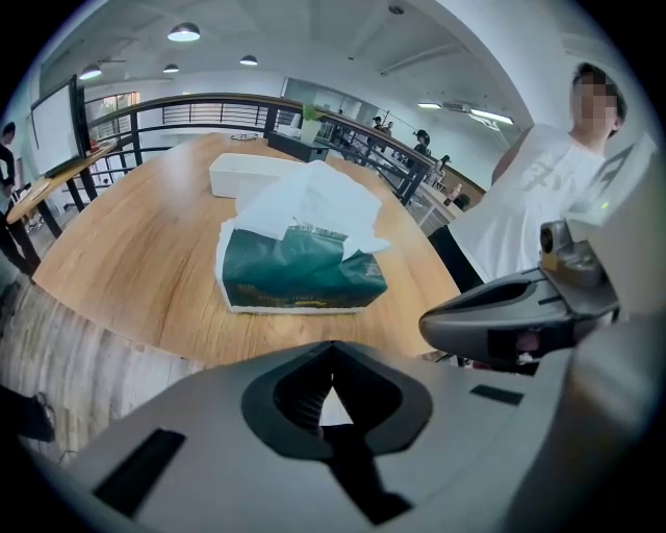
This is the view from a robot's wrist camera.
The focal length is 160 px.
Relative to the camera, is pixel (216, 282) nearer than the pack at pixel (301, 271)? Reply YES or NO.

NO

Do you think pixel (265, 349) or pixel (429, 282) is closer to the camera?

pixel (265, 349)

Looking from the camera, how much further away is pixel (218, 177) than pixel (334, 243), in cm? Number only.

11

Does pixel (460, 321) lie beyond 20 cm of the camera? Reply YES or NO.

NO

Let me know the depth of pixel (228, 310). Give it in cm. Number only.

16

